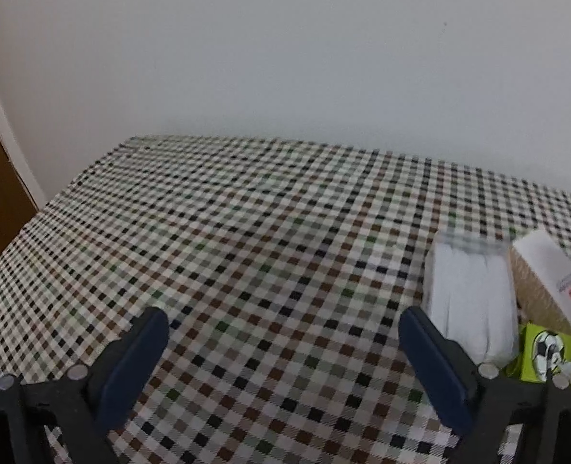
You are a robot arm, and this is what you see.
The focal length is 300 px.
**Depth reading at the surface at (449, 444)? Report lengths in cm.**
Roughly 10.1 cm.

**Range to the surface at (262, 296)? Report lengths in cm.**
Roughly 18.3 cm.

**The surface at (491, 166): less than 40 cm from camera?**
Yep.

